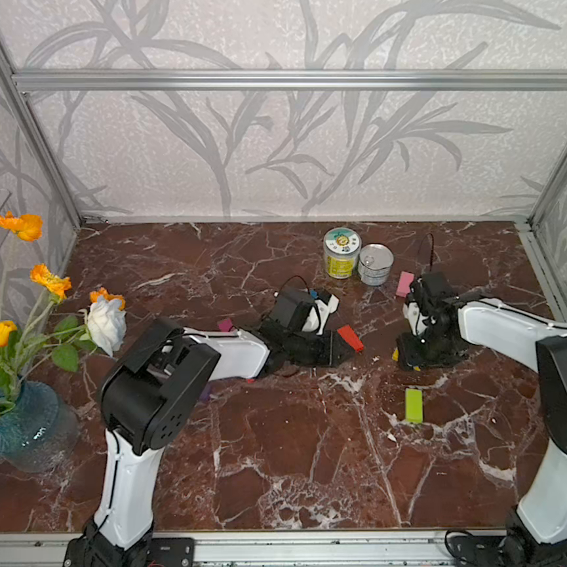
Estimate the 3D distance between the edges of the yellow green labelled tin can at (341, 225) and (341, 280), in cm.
12.6
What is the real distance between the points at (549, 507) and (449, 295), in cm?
32.6
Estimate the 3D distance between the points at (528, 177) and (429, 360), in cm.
60.0
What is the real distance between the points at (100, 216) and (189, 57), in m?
0.51
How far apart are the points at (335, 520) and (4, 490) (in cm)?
56.9
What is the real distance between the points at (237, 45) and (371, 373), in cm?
69.5
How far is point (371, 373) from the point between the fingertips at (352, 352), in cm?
6.4
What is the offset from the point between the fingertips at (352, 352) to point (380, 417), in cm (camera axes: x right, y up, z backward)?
4.8, -11.4, 3.9
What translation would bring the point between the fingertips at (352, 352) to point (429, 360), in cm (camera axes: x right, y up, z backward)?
12.7, 0.2, 7.9
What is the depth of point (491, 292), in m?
1.10
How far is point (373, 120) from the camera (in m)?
1.07
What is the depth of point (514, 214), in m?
1.27
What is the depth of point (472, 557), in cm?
75.3
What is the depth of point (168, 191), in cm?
120.5
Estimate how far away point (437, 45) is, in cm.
93.5
